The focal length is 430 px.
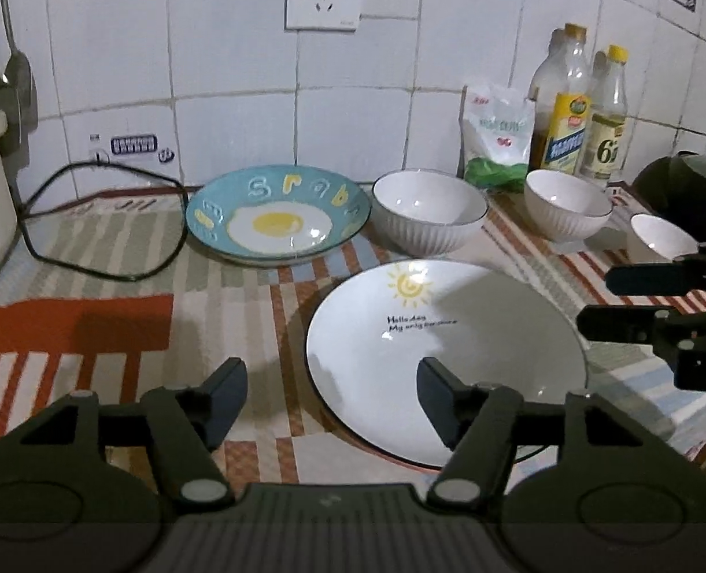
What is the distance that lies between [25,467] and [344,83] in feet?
1.730

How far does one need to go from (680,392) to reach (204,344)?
43.5 cm

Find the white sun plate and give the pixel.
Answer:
[444, 353]

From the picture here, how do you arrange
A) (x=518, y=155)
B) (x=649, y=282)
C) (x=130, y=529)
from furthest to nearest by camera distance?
1. (x=518, y=155)
2. (x=649, y=282)
3. (x=130, y=529)

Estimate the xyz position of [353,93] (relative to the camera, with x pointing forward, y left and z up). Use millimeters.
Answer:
(507, -3, 243)

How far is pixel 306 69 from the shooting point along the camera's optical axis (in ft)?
1.551

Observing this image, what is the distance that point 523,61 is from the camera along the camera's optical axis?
0.521 meters

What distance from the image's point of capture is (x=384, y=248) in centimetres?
45.7

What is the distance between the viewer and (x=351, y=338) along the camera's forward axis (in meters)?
0.333

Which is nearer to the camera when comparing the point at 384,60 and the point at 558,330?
the point at 558,330

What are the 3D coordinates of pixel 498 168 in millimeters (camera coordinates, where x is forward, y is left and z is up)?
(559, -204, 161)

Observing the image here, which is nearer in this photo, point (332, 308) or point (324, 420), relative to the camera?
point (324, 420)

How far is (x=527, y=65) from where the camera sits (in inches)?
20.73

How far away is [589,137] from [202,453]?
0.688 m

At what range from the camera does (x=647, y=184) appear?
2.237ft

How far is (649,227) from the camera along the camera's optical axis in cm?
45.6

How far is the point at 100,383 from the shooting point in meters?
0.287

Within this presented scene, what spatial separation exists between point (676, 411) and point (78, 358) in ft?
1.714
